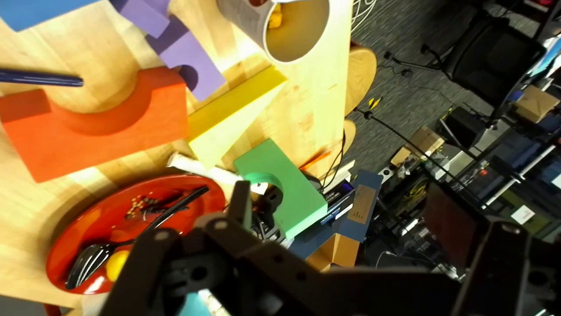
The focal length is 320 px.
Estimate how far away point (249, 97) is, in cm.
41.0
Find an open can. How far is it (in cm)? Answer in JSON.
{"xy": [298, 33], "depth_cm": 33.7}
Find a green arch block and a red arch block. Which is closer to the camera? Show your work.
Green arch block: at (291, 188), depth ≈ 49.8 cm
Red arch block: at (104, 132), depth ≈ 31.4 cm
Compare the depths: 31.4 < 49.8
Closer to the camera: red arch block
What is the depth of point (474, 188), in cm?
523.8
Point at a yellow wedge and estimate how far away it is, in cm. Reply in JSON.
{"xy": [236, 116], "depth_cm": 40.6}
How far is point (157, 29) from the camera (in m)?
0.270
